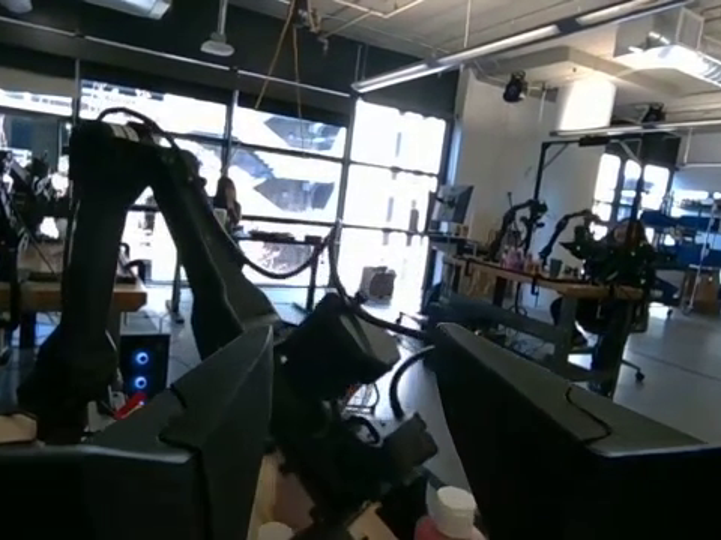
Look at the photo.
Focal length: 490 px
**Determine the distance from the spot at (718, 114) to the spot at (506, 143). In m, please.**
2.19

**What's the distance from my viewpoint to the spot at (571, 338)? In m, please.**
3.27

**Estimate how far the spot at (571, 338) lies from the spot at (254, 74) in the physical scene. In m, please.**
3.66

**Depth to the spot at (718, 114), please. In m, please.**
5.45

